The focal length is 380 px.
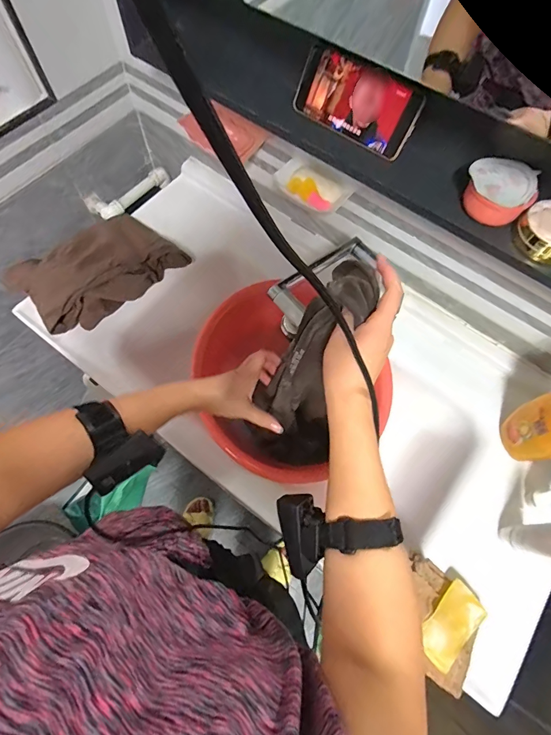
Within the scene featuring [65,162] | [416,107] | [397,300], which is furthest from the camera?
[65,162]

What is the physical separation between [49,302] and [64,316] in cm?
3.2

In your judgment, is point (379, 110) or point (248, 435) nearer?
point (379, 110)

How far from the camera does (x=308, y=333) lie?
0.428 meters

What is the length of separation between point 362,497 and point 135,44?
753mm

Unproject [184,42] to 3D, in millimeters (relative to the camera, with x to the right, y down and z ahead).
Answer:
(-145, -515, 598)

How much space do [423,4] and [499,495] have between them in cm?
224.1

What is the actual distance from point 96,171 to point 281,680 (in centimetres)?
103.8

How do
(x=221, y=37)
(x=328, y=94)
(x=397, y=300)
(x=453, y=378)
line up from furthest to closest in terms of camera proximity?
(x=453, y=378) > (x=221, y=37) > (x=328, y=94) > (x=397, y=300)

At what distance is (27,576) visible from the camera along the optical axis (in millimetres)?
280

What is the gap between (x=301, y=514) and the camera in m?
0.348

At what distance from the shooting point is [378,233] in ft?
2.201

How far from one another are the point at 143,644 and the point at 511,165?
60.5 centimetres

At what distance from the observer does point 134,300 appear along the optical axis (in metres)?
0.757

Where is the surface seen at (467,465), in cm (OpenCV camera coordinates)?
(33.5, 17.0, 65.6)

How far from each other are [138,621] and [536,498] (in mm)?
600

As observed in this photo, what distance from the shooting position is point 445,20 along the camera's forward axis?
69.0 cm

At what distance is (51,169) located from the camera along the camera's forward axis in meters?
0.829

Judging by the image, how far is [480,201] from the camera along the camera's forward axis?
0.443m

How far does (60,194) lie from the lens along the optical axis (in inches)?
34.67

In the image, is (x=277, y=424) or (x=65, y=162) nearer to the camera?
(x=277, y=424)

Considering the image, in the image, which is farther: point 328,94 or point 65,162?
point 65,162

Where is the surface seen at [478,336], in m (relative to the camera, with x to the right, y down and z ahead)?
(0.398, -0.062, 0.738)
